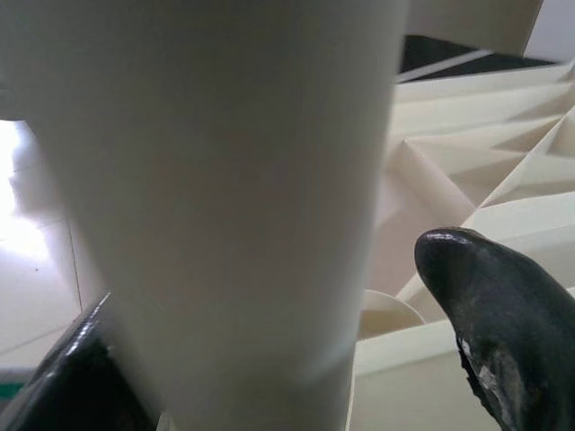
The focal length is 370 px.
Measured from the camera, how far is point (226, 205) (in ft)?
0.171

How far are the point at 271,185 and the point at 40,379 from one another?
0.149 ft

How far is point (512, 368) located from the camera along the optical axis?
0.062m

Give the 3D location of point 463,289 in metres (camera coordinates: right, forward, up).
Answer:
(0.037, 0.076, -0.017)

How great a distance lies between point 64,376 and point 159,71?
0.159 ft

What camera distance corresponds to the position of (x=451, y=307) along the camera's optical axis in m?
0.079

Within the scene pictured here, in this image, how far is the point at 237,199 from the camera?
53 mm

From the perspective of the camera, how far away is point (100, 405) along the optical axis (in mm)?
62

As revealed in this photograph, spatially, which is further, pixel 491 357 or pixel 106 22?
pixel 491 357

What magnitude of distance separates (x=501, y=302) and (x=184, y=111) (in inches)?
2.52

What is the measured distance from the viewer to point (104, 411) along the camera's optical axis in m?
0.063

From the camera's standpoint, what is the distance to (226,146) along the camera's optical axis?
0.051 meters

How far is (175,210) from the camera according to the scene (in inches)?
1.97

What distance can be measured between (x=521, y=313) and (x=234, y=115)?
0.059 metres

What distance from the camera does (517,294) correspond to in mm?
65

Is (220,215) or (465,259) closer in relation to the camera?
(220,215)

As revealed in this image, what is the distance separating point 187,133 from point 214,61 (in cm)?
1.1

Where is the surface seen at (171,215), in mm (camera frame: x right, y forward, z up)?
(-16, 50, -1)

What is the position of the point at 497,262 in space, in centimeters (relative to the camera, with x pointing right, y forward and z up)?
(4.0, 6.9, -1.0)

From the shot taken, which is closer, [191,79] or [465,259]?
[191,79]

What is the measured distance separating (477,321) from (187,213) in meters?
0.059
